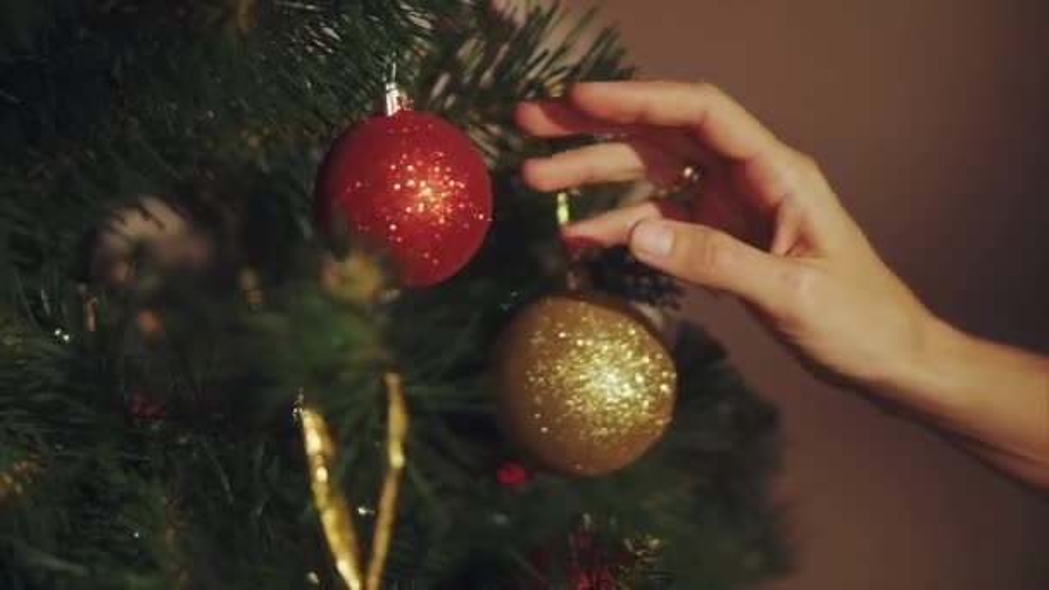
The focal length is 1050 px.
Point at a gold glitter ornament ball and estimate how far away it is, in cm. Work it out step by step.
Pixel: (584, 383)
Edges: (525, 307), (640, 454)
Span in pixels = √((640 - 525)² + (454 - 307)²) = 187 px
True span ≈ 6.1 cm
Distance = focal length × true span / span in pixels = 1050 × 6.1 / 187 = 34.3 cm
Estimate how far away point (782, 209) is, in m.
0.40
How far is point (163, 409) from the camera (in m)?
0.33
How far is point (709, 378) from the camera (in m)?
0.42
